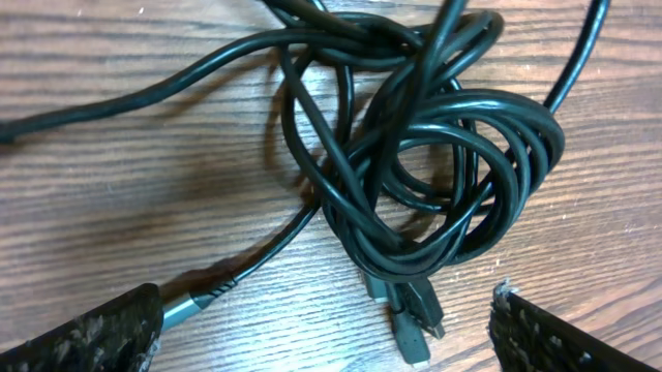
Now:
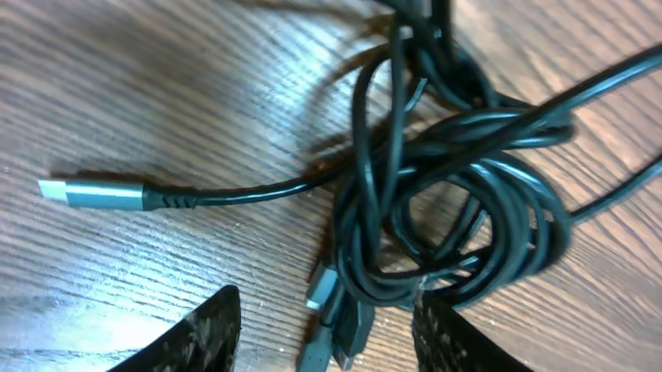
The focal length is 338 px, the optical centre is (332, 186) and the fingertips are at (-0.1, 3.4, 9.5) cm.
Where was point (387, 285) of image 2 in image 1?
[422, 256]
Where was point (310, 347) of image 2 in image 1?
[400, 334]
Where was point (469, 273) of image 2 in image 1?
[493, 198]
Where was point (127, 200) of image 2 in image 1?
[186, 311]
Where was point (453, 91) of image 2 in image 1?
[377, 57]
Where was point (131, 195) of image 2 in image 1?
[186, 305]
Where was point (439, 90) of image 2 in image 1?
[365, 65]
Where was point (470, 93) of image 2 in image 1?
[394, 45]
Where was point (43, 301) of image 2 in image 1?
out of view
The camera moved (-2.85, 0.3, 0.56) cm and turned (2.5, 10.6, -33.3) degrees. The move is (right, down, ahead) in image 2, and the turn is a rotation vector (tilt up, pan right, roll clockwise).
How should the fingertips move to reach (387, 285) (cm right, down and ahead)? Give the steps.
Same point in image 1: (422, 256)
Lens distortion: small
Without the rotation = (422, 256) rotated by (-2.5, -10.6, 33.3) degrees = (305, 290)
Parallax in x = 305 - 387 = -82 px
Pixels from centre = 305 - 332 = -27 px
Depth = (focal length · move right - pixels from centre · move ahead) / parallax = (338 · (-2.85) - (-27) · 0.56) / (-82) = (-963.3 - (-15.12)) / (-82) = -948.18 / (-82) = 11.6 cm
Right of the camera = (x - centre x) · depth / focal length = (387 - 332) · 11.6 / 338 = 1.9 cm
Down from the camera = (y - centre y) · depth / focal length = (285 - 186) · 11.6 / 338 = 3.4 cm
From the fingertips = (right, down, depth) - fingertips = (1.9, 3.4, 11.6) - (-0.1, 3.4, 9.5) = (2.0, 0.0, 2.1) cm
Between the fingers? no
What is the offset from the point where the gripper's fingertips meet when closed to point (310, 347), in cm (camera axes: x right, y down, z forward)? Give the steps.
Same point in image 1: (400, 334)
Lens distortion: small
Without the rotation = (400, 334) rotated by (-2.5, -10.6, 33.3) degrees = (242, 347)
Parallax in x = 242 - 310 = -68 px
Pixels from centre = 242 - 332 = -90 px
Depth = (focal length · move right - pixels from centre · move ahead) / parallax = (338 · (-2.85) - (-90) · 0.56) / (-68) = (-963.3 - (-50.4)) / (-68) = -912.9 / (-68) = 13.4 cm
Right of the camera = (x - centre x) · depth / focal length = (310 - 332) · 13.4 / 338 = -0.9 cm
Down from the camera = (y - centre y) · depth / focal length = (347 - 186) · 13.4 / 338 = 6.4 cm
From the fingertips = (right, down, depth) - fingertips = (-0.9, 6.4, 13.4) - (-0.1, 3.4, 9.5) = (-0.8, 3.0, 3.9) cm
Between the fingers? no
